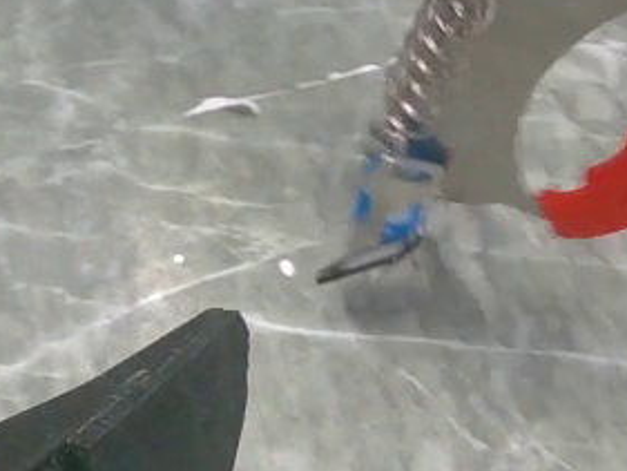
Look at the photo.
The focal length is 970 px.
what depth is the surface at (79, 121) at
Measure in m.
0.455 metres.
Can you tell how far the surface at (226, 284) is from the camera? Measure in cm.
40.8 centimetres.
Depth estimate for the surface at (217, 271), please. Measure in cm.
41.1 centimetres.
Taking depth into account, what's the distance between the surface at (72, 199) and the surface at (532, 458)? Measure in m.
0.224 metres.
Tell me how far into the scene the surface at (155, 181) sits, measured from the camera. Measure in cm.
43.4 centimetres.
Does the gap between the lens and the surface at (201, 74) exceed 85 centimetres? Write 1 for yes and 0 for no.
0
